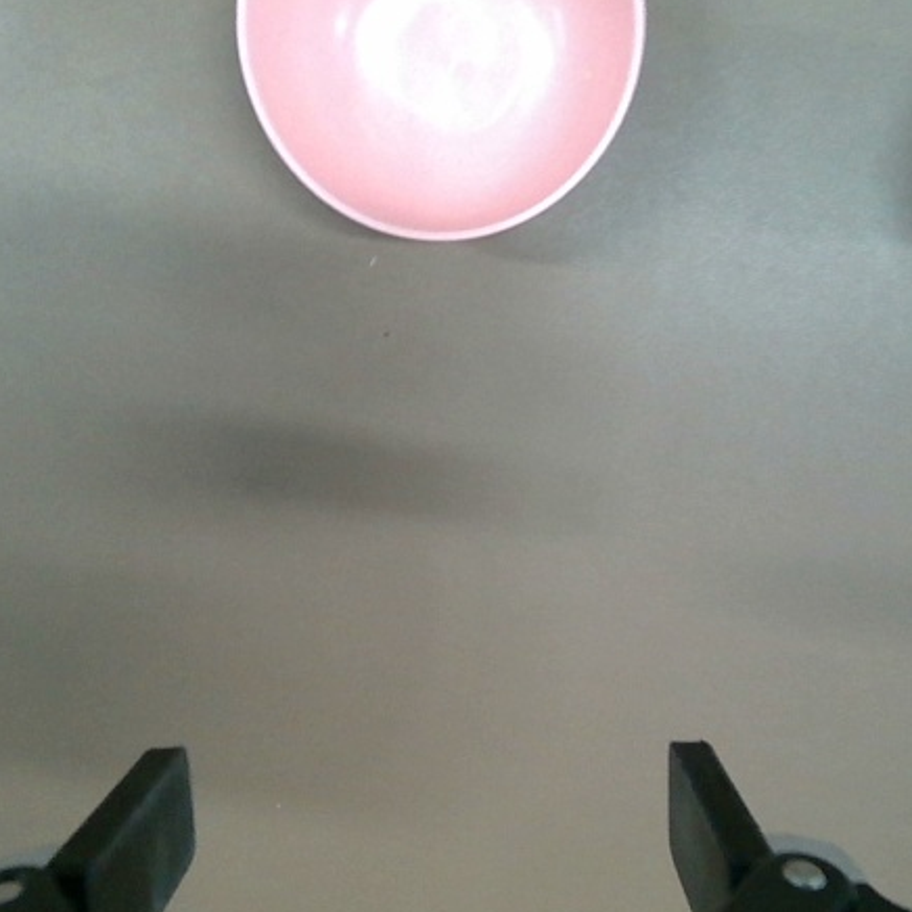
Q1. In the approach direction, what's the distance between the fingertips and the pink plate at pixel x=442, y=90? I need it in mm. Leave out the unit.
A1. 177

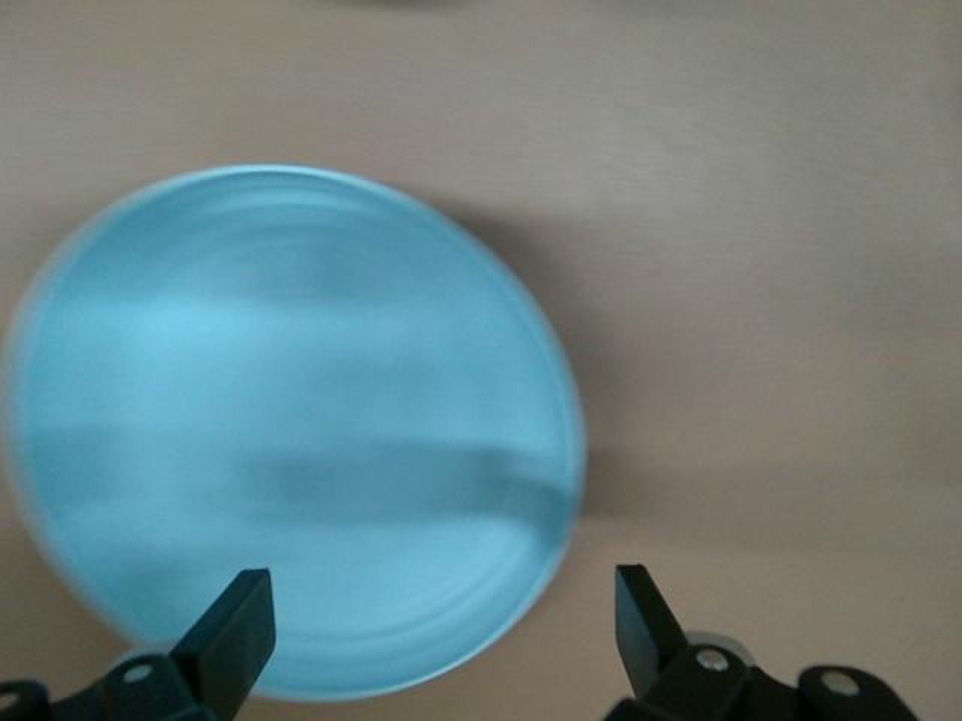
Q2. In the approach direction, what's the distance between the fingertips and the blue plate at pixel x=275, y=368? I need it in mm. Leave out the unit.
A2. 60

